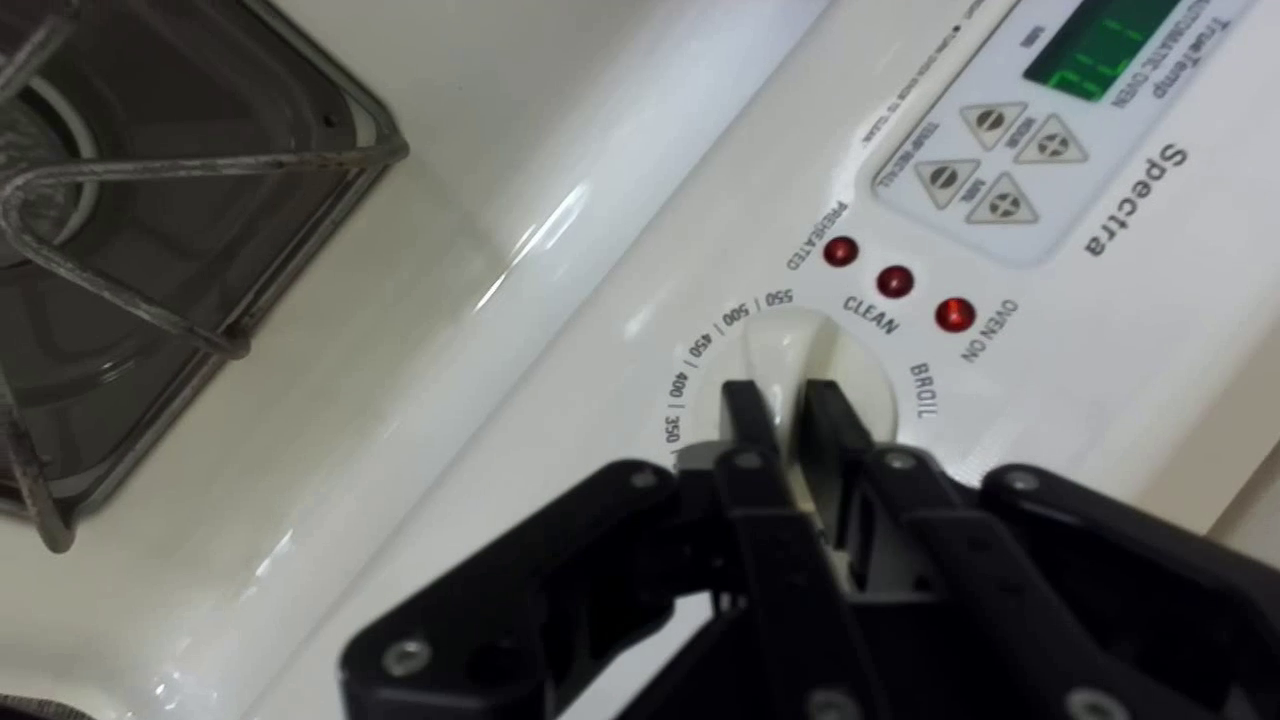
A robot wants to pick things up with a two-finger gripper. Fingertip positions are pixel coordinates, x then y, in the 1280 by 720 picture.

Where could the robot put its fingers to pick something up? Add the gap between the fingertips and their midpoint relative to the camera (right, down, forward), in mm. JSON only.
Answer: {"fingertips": [[364, 113], [378, 188]], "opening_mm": 32, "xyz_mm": [-119, -91, 317]}

